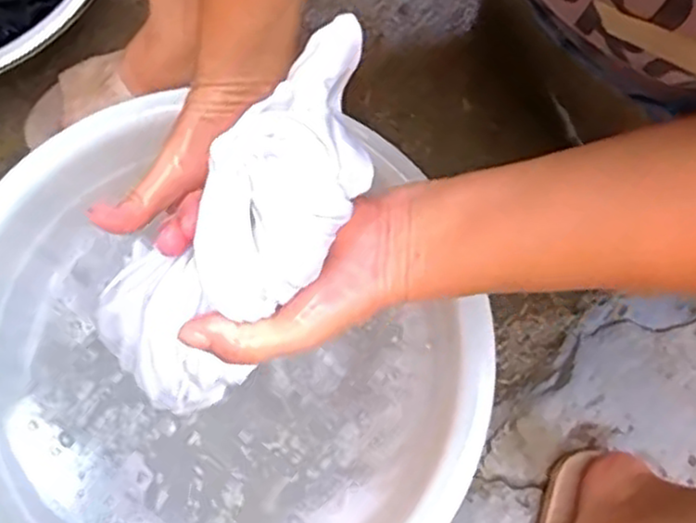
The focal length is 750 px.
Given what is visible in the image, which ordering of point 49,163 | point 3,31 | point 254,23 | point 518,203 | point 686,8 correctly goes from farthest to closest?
point 3,31, point 49,163, point 254,23, point 518,203, point 686,8

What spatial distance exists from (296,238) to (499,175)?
106 millimetres

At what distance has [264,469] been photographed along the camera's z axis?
57.5 cm

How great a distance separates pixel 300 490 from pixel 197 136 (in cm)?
28.1

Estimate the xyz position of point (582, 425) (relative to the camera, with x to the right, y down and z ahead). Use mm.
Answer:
(218, 152, 686)

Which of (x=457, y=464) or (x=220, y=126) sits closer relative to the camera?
(x=220, y=126)

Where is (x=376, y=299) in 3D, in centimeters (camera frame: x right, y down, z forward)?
(1.4, 1.9, 37.1)

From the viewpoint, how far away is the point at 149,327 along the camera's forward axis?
0.380m

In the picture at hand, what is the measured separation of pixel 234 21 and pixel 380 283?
17.5cm

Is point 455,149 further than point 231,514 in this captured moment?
Yes

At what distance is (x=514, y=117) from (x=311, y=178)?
0.471m

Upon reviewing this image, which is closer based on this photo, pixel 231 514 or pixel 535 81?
pixel 231 514

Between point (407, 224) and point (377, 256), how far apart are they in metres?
0.022

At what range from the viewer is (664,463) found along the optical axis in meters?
0.689

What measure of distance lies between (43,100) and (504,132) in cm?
45.4

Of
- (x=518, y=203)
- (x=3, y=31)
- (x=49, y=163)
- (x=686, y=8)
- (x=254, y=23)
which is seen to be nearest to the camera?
(x=686, y=8)

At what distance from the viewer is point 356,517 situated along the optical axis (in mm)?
566

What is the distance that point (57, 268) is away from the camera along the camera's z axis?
61.7 cm

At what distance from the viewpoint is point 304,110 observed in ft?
1.028

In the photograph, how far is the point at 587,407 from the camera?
68.8cm

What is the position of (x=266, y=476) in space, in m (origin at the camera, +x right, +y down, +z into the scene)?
(-0.062, 0.163, 0.573)

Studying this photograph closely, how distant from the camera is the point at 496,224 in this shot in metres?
0.349

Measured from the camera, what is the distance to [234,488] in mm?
573
